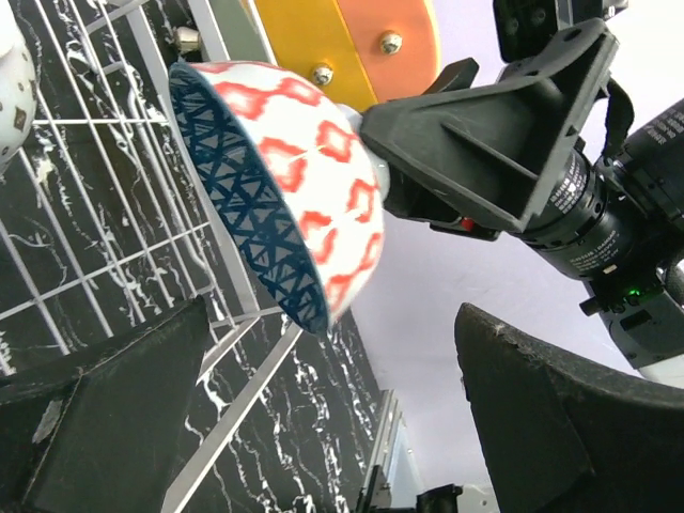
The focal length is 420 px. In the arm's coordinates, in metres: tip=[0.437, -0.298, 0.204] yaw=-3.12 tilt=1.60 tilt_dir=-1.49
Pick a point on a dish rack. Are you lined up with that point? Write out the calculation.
Dish rack: at (141, 125)
Going straight down, the gripper lands at: (329, 312)
Gap right in the image ≈ -0.016 m
Gap up in the image ≈ 0.234 m
Image right, in the arm's axes = (cos(yaw), sin(yaw)) = (cos(-3.12), sin(-3.12)) = (-1.000, -0.022)
Image up, in the arm's axes = (-sin(yaw), cos(yaw)) = (0.022, -1.000)
Move = gap right * image right + gap up * image up = -0.016 * (-1.000, -0.022) + 0.234 * (0.022, -1.000) = (0.021, -0.234) m
New position = tip + move = (0.437, -0.298) + (0.021, -0.234) = (0.458, -0.532) m
Distance to move = sqrt(0.021^2 + (-0.234)^2) = 0.235 m
Lined up (within 0.02 m)? 0.235 >= 0.02, so no
